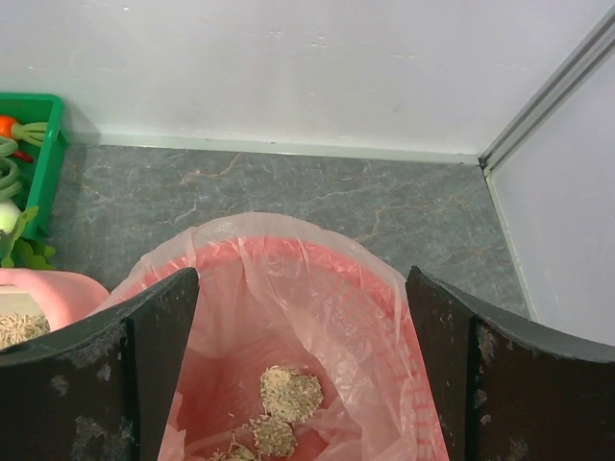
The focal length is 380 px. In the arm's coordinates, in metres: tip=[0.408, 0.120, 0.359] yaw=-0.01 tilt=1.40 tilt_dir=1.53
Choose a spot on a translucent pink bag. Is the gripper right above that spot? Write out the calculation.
Translucent pink bag: pixel (295, 295)
Where the gripper would land: (264, 388)
Error right in the image: about 0.016 m
Error up in the image: about 0.047 m
Image right, in the arm's axes = (cos(yaw), sin(yaw)) = (cos(-0.01), sin(-0.01)) = (1.000, -0.010)
Image up, in the arm's axes = (-sin(yaw), cos(yaw)) = (0.010, 1.000)
Move = error right * image right + error up * image up = 0.016 * (1.000, -0.010) + 0.047 * (0.010, 1.000) = (0.016, 0.047) m
New position = tip + move = (0.408, 0.120) + (0.016, 0.047) = (0.424, 0.167) m
Length of the move = sqrt(0.016^2 + 0.047^2) = 0.050 m
Lined up (within 0.02 m)? 0.050 >= 0.02, so no
